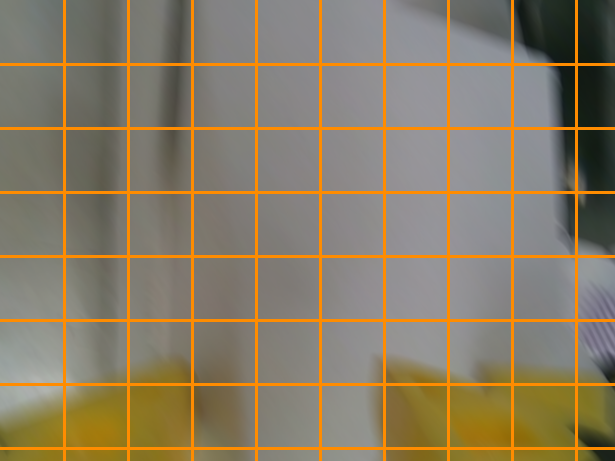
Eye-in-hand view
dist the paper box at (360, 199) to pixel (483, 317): 3.1 in
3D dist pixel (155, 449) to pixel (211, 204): 1.8 in
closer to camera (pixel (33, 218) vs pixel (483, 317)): pixel (33, 218)
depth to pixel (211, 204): 3.6 in
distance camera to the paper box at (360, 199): 4.7 in
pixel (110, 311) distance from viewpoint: 5.2 in
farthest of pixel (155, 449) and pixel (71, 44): pixel (71, 44)
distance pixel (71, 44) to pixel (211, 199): 2.0 in
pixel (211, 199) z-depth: 3.6 in
